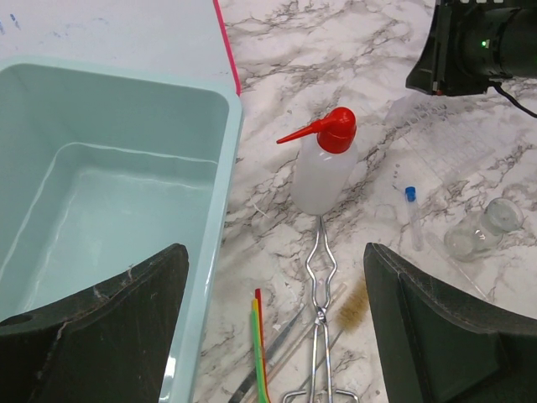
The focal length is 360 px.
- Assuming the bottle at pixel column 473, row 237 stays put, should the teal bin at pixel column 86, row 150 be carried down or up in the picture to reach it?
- Down.
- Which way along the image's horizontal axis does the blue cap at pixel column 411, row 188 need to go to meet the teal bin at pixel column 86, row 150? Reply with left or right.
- Left.
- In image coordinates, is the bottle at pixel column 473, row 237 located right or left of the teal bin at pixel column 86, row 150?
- Right.
